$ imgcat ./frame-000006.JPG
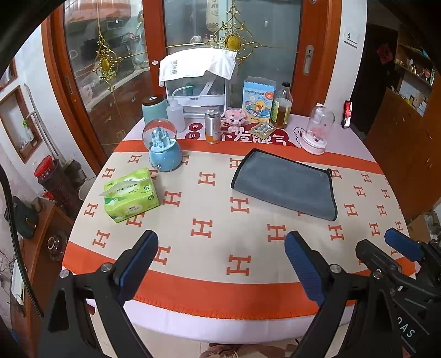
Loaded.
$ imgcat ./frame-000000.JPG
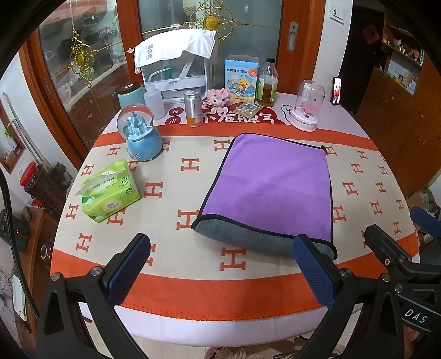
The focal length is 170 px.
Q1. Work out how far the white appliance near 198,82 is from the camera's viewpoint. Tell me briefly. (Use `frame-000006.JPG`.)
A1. The camera is 57.7 centimeters from the white appliance near 198,82.

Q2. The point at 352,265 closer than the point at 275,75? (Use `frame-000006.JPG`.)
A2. yes

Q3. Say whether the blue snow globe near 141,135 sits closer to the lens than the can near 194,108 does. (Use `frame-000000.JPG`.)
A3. yes

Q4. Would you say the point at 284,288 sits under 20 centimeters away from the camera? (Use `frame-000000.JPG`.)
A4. no

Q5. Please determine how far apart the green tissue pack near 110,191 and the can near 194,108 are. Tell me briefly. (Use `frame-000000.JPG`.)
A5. About 32.8 centimeters, straight-line.

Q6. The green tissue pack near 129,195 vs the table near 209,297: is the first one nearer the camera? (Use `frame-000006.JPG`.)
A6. no

